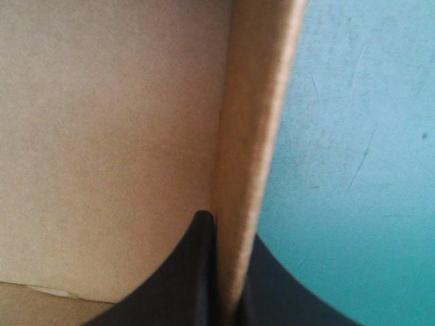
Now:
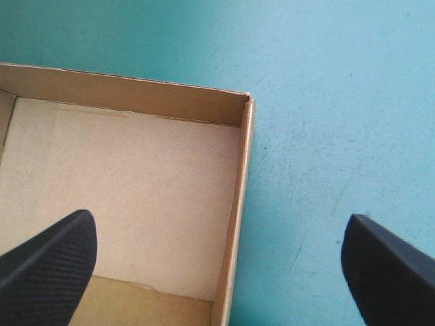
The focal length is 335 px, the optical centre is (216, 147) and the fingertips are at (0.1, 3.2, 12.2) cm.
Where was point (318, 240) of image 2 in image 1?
[394, 137]
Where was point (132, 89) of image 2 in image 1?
out of view
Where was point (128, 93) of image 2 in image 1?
out of view
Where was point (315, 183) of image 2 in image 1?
[390, 45]
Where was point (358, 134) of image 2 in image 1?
out of view
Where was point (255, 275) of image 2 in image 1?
[298, 197]
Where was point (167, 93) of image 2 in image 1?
out of view
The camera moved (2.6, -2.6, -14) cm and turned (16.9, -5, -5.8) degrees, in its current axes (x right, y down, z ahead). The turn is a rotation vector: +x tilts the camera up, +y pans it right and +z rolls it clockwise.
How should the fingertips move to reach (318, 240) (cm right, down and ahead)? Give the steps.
Match in image 1: (394, 137)
Lens distortion: small
With the camera's turn undone = (394, 137) rotated by (-16.9, 5, 5.8) degrees = (438, 262)
Parallax in x = 438 − 318 = 120 px
Pixels from centre = 438 − 216 = 222 px
Depth = (focal length × move right − pixels from centre × move ahead) / parallax = (335 × 2.6 − 222 × (-14)) / 120 = (871 − (-3108)) / 120 = 3979 / 120 = 33.2 cm
Right of the camera = (x − centre x) × depth / focal length = (318 − 216) × 33.2 / 335 = 10.1 cm
Down from the camera = (y − centre y) × depth / focal length = (240 − 147) × 33.2 / 335 = 9.2 cm
From the fingertips = (right, down, depth) − fingertips = (10.1, 9.2, 33.2) − (0.1, 3.2, 12.2) = (10.0, 6.0, 21.0) cm
Would closing now pinch that exact spot? no
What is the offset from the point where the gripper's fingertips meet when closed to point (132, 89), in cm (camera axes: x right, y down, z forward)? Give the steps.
Match in image 1: out of view, so can't triangulate
Estimated depth ≈ 29.0 cm
Right of the camera = (x − centre x) × depth / focal length = (132 − 216) × 29.0 / 335 = -7.3 cm
Down from the camera = (y − centre y) × depth / focal length = (89 − 147) × 29.0 / 335 = -5.0 cm
From the fingertips = (right, down, depth) − fingertips = (-7.3, -5.0, 29.0) − (0.1, 3.2, 12.2) = (-7.4, -8.2, 16.8) cm
Would closing now pinch that exact spot? no
